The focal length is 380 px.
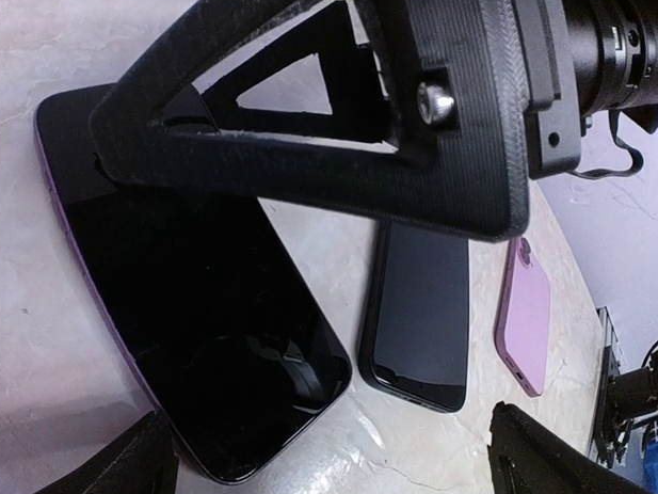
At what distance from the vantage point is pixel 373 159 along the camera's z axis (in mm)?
57

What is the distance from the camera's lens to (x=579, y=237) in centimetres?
53.5

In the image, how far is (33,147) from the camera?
0.101 meters

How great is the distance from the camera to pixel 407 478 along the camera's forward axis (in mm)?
144

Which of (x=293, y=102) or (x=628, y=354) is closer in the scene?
(x=293, y=102)

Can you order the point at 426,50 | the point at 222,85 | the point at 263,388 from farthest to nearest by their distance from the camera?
the point at 222,85, the point at 263,388, the point at 426,50

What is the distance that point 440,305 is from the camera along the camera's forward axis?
0.195 meters

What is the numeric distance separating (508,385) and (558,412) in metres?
0.099

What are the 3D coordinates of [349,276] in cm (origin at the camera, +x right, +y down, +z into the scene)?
(0.9, 1.4, 17.2)

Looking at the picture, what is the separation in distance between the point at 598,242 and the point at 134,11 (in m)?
0.670

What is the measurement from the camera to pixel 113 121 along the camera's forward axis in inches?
2.39

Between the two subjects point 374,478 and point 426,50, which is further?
point 374,478

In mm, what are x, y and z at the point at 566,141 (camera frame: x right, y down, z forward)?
(52, -23, 69)

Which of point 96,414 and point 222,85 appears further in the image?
point 222,85

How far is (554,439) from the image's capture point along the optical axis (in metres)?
0.069

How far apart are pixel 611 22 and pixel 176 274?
16.0 cm

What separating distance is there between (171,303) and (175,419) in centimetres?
3.5

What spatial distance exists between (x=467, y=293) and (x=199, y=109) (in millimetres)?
177

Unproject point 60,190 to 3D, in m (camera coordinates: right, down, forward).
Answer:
(-0.084, -0.018, 0.097)

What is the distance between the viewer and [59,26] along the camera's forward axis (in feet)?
0.396

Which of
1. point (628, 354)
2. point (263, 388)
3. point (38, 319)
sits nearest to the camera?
point (38, 319)

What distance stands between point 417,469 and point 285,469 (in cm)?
7.0

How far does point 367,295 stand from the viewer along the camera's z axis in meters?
0.174
